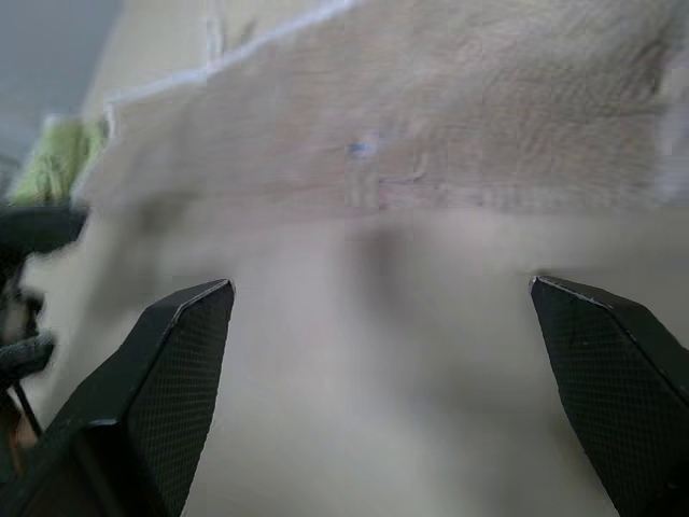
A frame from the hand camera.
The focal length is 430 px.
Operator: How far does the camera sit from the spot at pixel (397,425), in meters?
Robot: 0.11 m.
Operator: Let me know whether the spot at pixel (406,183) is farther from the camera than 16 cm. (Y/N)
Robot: N.
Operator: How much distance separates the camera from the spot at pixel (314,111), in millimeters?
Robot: 150 mm.
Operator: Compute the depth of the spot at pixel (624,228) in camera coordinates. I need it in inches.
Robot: 3 in.
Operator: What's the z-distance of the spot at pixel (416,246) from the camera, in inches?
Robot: 5 in.
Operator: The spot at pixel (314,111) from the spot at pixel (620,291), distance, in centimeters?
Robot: 11 cm.
